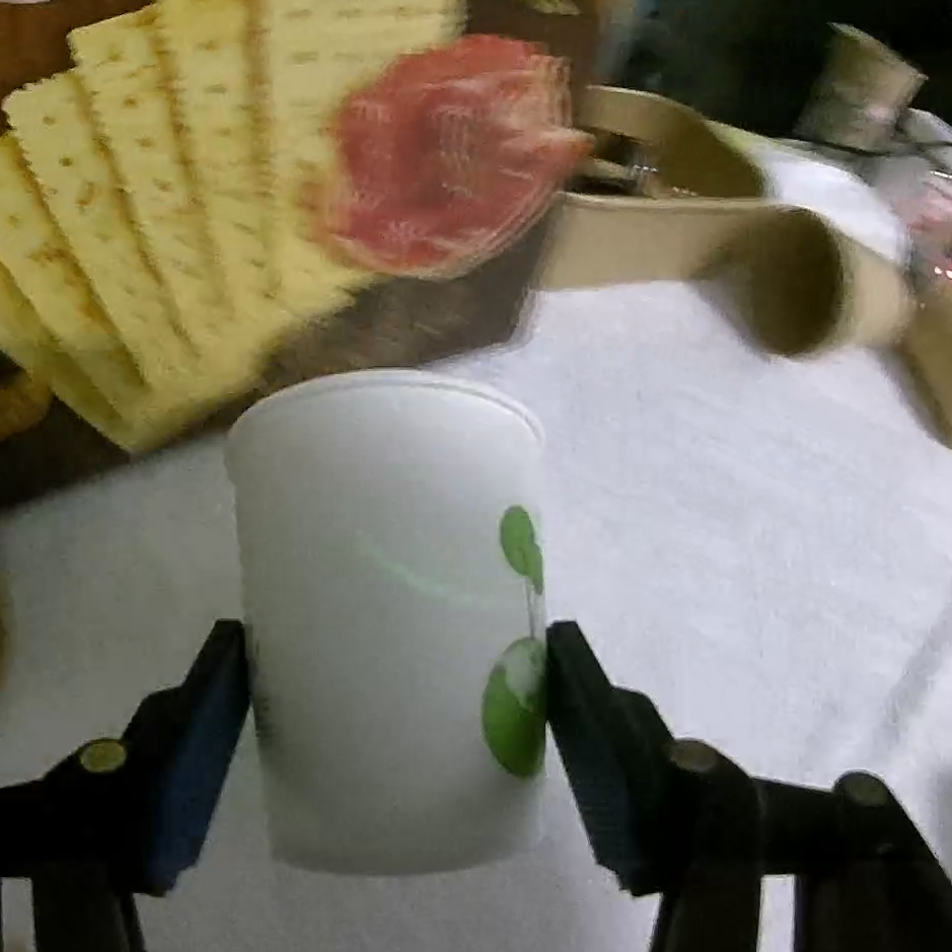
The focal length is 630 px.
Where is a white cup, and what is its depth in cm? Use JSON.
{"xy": [385, 493], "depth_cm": 9.8}
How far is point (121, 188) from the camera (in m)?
0.131
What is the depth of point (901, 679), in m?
0.177
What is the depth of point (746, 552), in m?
0.203
